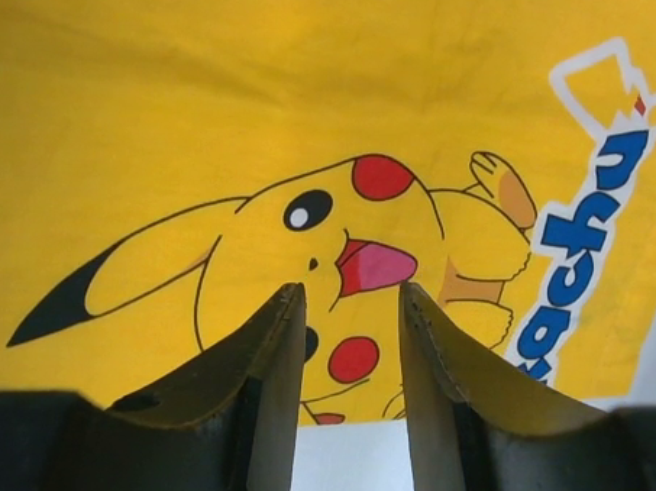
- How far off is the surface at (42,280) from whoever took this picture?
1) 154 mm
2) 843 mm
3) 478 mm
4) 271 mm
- 4)
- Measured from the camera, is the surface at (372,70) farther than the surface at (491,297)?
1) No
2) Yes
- 1)
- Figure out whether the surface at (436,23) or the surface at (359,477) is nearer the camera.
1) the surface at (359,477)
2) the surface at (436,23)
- 2)
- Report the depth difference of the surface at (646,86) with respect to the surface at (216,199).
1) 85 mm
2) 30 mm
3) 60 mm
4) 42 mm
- 1)
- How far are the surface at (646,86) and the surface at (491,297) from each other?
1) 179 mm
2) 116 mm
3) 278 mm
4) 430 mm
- 1)
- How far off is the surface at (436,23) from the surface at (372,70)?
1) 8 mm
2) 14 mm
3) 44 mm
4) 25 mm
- 3)
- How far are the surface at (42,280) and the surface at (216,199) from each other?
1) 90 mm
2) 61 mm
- 1)
